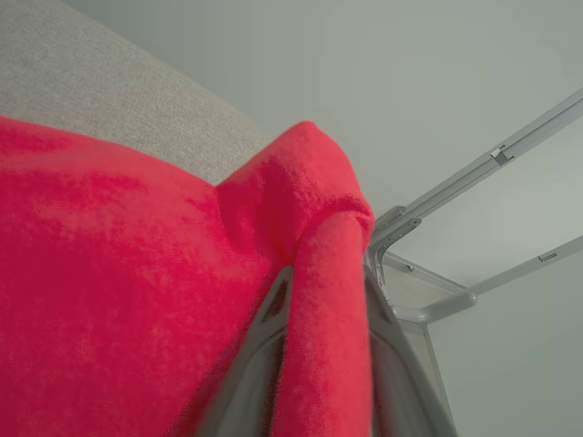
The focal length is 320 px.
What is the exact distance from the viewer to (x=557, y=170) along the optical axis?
0.77m

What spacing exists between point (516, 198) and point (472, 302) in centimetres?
31.8

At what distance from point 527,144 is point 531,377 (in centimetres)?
51.6

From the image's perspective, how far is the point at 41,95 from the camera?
177mm

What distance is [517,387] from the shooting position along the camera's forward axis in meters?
0.62

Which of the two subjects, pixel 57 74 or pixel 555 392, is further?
pixel 555 392

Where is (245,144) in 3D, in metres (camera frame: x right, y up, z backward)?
(-0.039, 0.064, -0.291)

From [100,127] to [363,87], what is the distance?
513 mm

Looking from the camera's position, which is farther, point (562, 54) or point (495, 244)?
point (495, 244)

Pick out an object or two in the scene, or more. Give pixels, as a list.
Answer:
- garment (63,276)

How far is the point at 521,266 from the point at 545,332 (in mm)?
164

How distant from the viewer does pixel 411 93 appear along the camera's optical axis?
61.3 cm

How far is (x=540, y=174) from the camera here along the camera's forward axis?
77.6 cm

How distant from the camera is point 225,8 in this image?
50.4 centimetres

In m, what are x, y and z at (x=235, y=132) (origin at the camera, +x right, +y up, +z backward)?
(-0.048, 0.075, -0.293)

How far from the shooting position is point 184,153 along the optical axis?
226mm

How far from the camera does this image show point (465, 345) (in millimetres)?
745

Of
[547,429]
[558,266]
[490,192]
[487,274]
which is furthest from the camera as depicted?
[487,274]
